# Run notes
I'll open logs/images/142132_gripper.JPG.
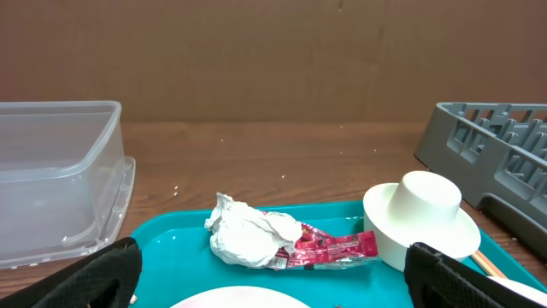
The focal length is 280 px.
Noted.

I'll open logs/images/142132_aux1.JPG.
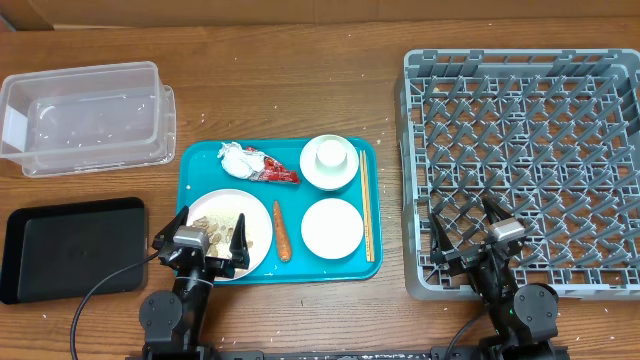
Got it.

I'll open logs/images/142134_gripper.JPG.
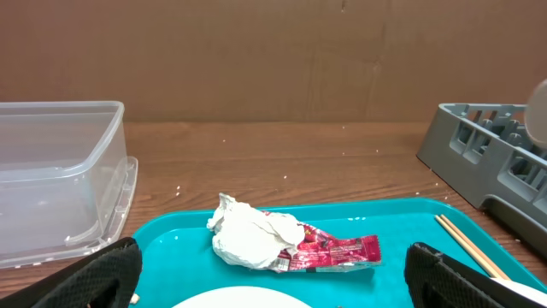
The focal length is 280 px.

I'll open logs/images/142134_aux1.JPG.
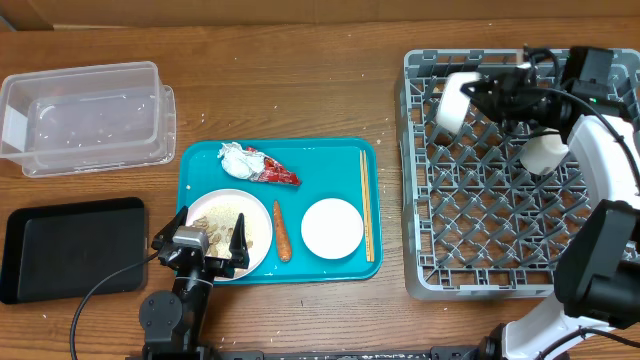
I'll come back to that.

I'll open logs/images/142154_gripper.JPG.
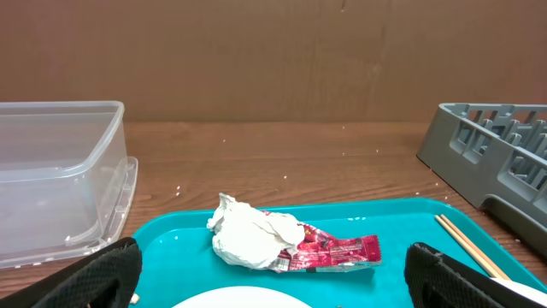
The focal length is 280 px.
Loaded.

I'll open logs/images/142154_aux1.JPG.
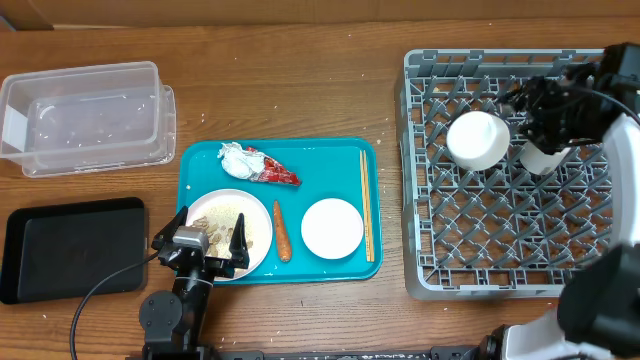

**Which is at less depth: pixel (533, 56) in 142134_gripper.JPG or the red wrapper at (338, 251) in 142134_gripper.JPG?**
Weighing pixel (533, 56) in 142134_gripper.JPG against the red wrapper at (338, 251) in 142134_gripper.JPG for camera distance, the nearer is the red wrapper at (338, 251) in 142134_gripper.JPG.

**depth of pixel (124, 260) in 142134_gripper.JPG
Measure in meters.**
Pixel (124, 260) in 142134_gripper.JPG is at a depth of 0.085 meters.

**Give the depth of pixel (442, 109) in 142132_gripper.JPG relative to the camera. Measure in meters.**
The z-distance from the camera to pixel (442, 109) in 142132_gripper.JPG is 0.468 meters.

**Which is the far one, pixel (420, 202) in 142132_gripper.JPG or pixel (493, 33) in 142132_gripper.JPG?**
Between pixel (420, 202) in 142132_gripper.JPG and pixel (493, 33) in 142132_gripper.JPG, the greater distance from the camera belongs to pixel (493, 33) in 142132_gripper.JPG.

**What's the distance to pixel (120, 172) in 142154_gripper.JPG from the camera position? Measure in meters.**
The camera sees pixel (120, 172) in 142154_gripper.JPG at a depth of 0.370 meters.

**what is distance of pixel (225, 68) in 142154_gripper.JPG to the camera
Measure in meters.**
Along the camera's viewing axis, pixel (225, 68) in 142154_gripper.JPG is 0.556 meters out.

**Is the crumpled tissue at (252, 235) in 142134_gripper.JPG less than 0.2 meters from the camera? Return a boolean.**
false

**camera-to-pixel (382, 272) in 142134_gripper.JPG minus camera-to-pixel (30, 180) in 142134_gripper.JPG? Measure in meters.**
Behind pixel (30, 180) in 142134_gripper.JPG, at a greater camera distance, sits pixel (382, 272) in 142134_gripper.JPG, by 0.059 meters.

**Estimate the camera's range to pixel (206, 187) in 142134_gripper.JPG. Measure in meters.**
Relative to the camera, pixel (206, 187) in 142134_gripper.JPG sits at a depth of 0.403 meters.

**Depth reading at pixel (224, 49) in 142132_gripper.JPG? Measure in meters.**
The camera is separated from pixel (224, 49) in 142132_gripper.JPG by 0.538 meters.

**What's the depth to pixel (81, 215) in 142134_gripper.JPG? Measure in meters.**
From where the picture was taken, pixel (81, 215) in 142134_gripper.JPG is about 0.272 meters away.

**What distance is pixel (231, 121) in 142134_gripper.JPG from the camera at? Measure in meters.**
Pixel (231, 121) in 142134_gripper.JPG appears at a camera distance of 0.610 meters.

